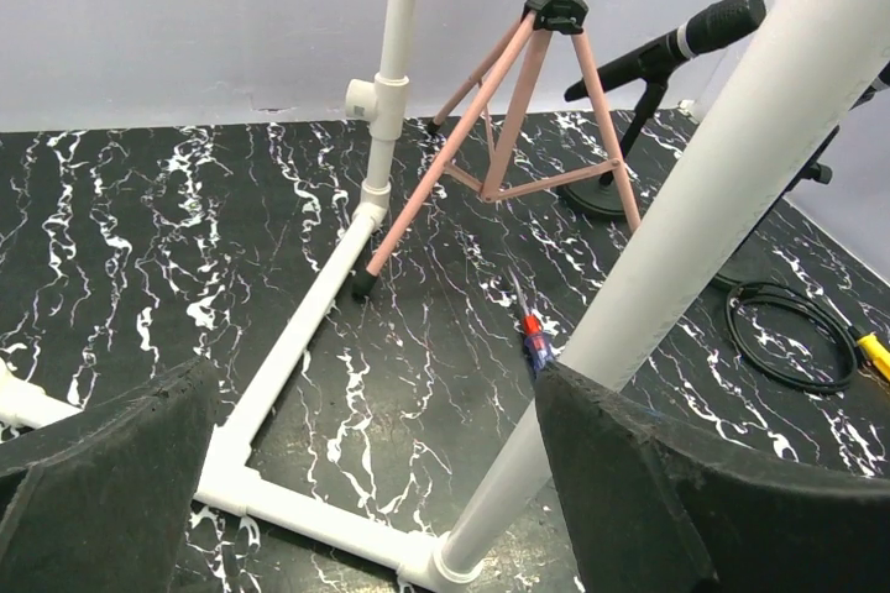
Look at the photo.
The depth of the tripod leg @ x=365, y=278 is 21.6 inches.
With the gripper as reference, the screwdriver @ x=537, y=339 sits to the right.
Compared with the fingertips, the tripod leg @ x=365, y=278 sits off to the side by 0.6 inches left.
